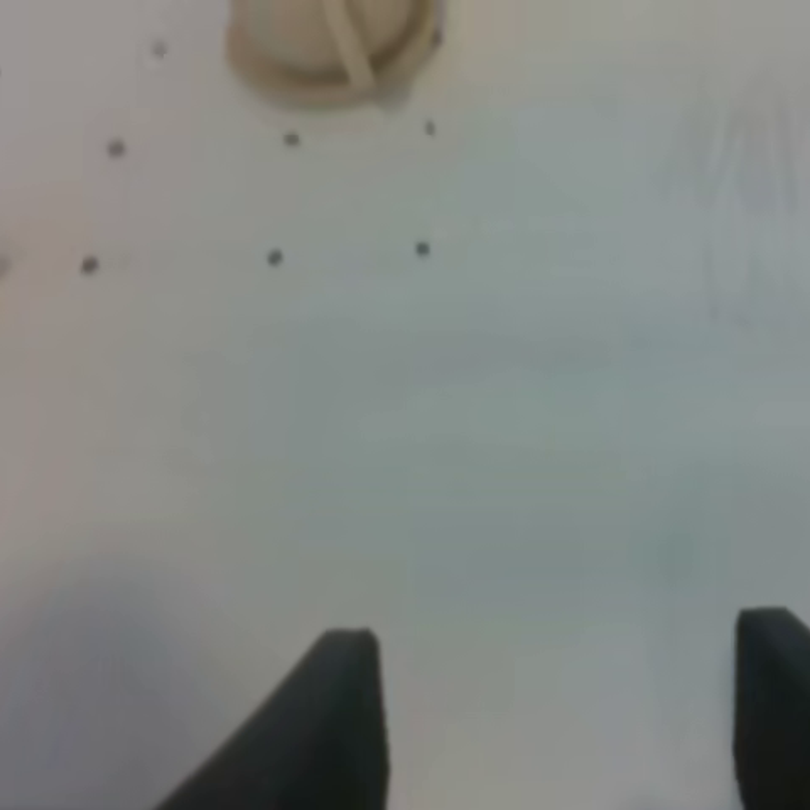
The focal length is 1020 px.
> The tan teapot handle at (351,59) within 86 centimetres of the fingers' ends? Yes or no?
yes
